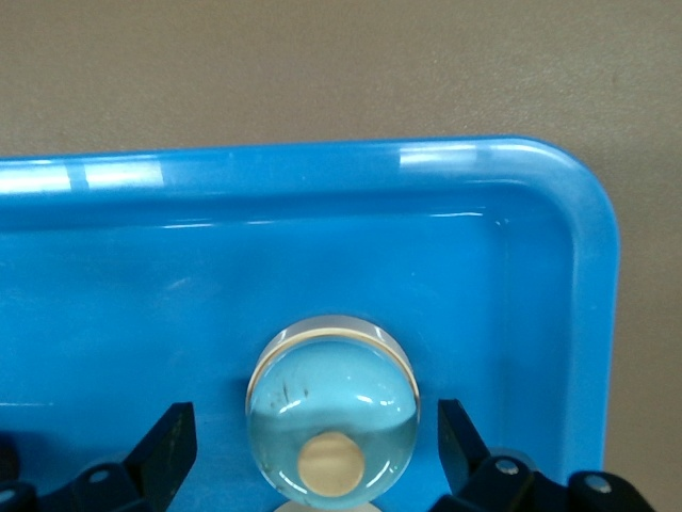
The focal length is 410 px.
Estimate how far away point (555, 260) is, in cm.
13.1
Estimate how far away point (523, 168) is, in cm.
11.8
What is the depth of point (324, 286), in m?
0.155
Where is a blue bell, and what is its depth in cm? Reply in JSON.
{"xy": [330, 418], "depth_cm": 12.5}
